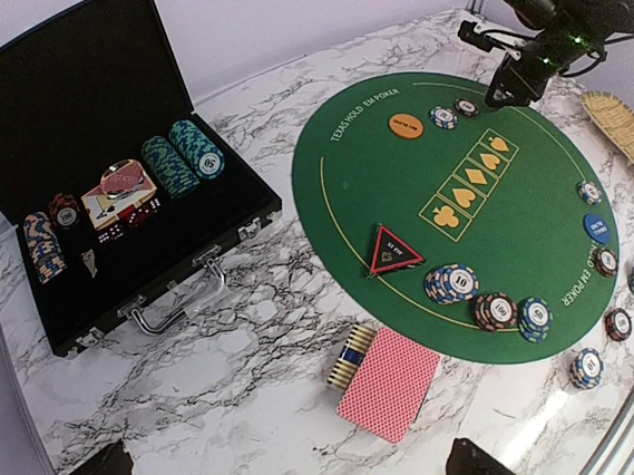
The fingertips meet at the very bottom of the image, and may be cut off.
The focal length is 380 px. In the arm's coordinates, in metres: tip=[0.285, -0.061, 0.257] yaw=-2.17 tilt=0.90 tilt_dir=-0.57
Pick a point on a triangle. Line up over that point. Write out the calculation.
Triangle: pixel (394, 254)
Spot straight below the gripper: (300, 453)
Offset right in the image: about 0.106 m
Offset up in the image: about 0.196 m
Image right, in the arm's axes = (cos(yaw), sin(yaw)) = (cos(-2.17), sin(-2.17)) = (-0.564, -0.826)
Image up, in the arm's axes = (-sin(yaw), cos(yaw)) = (0.826, -0.564)
Move = offset right * image right + offset up * image up = 0.106 * (-0.564, -0.826) + 0.196 * (0.826, -0.564) = (0.102, -0.198) m
Target = tip + move = (0.285, -0.061) + (0.102, -0.198) = (0.387, -0.259) m
Distance to move = sqrt(0.102^2 + (-0.198)^2) = 0.223 m
Lined up already (within 0.02 m)? 0.223 >= 0.02, so no
